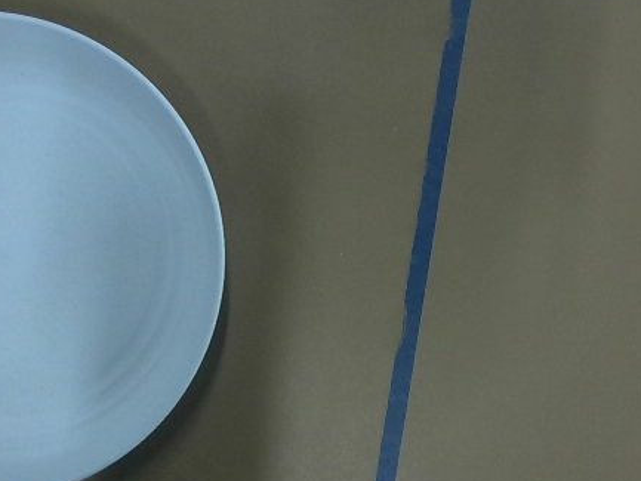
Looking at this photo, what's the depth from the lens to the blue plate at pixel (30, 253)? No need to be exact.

35 centimeters

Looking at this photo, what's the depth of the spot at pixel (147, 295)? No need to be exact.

35 centimeters

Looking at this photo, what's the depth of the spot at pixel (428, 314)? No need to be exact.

35 centimeters

